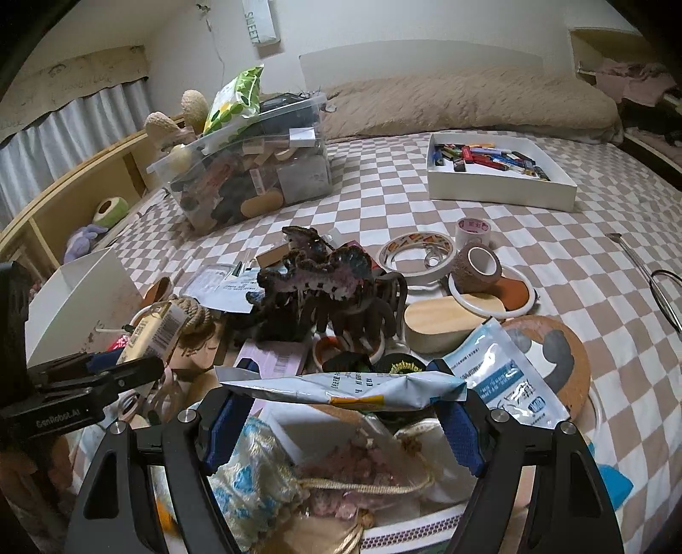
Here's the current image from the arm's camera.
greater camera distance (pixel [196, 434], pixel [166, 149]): pixel [166, 149]
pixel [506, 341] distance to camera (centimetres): 15.6
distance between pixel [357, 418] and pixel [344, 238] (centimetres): 25.6
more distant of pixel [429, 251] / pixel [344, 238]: pixel [344, 238]
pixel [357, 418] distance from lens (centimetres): 15.1
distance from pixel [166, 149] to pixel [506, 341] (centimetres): 62.6
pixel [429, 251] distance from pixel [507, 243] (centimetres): 10.5
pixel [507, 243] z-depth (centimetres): 28.0
